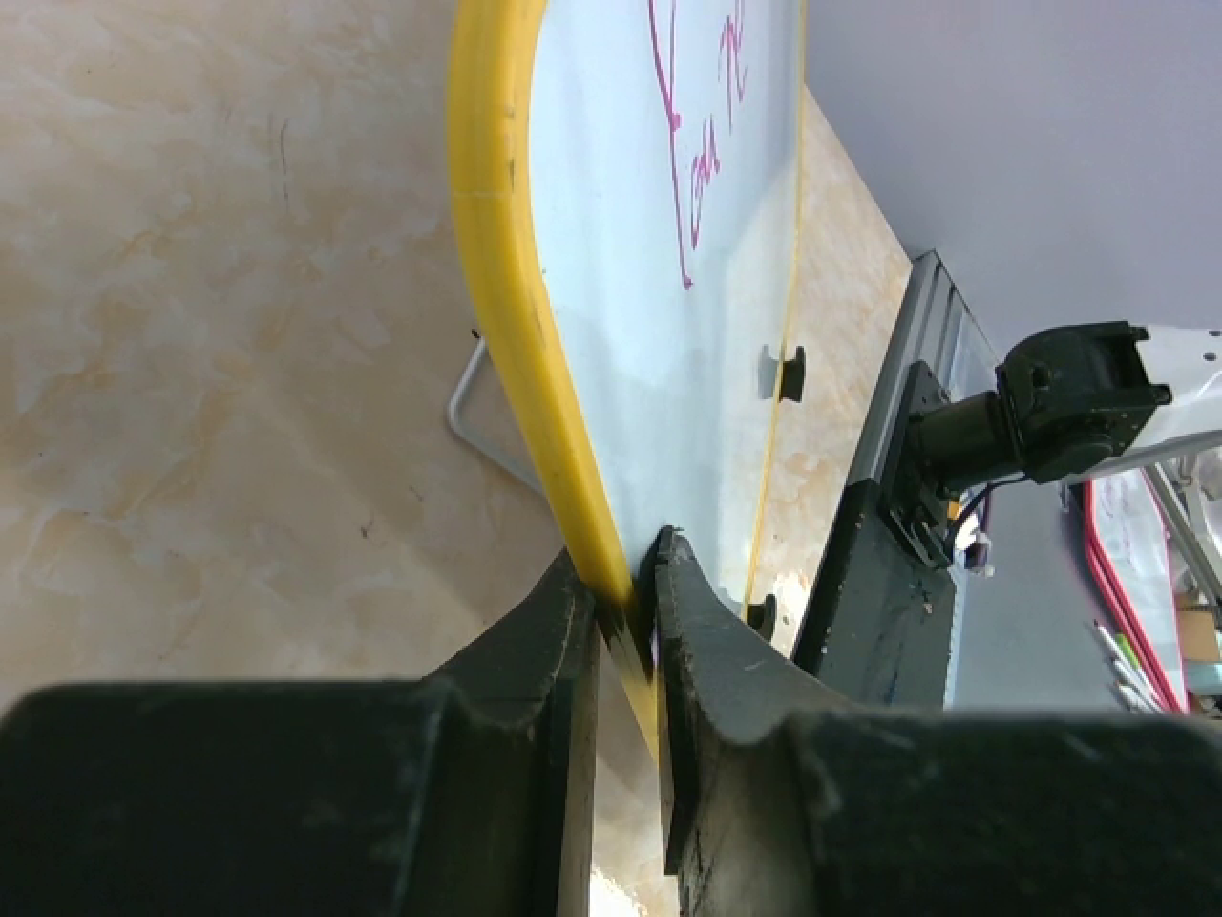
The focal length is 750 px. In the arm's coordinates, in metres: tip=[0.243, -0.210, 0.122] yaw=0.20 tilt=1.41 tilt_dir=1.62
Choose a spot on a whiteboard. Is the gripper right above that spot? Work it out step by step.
Whiteboard: pixel (663, 100)
Where the gripper would land: (376, 652)
Gap right in the image ≈ -0.037 m (measured parallel to the ground, though from here the point appears right of the landing spot)
Gap up in the image ≈ 0.053 m
Image right, in the arm's axes = (cos(yaw), sin(yaw)) = (cos(0.20), sin(0.20)) = (0.980, 0.199)
Image up, in the arm's axes = (-sin(yaw), cos(yaw)) = (-0.199, 0.980)
Move = gap right × image right + gap up × image up = -0.037 × (0.980, 0.199) + 0.053 × (-0.199, 0.980) = (-0.047, 0.045) m
Goal = tip + move = (0.243, -0.210) + (-0.047, 0.045) = (0.196, -0.165) m
Length of the move = √((-0.047)² + 0.045²) = 0.065 m
Lined up (within 0.02 m)? 0.065 ≥ 0.02, so no
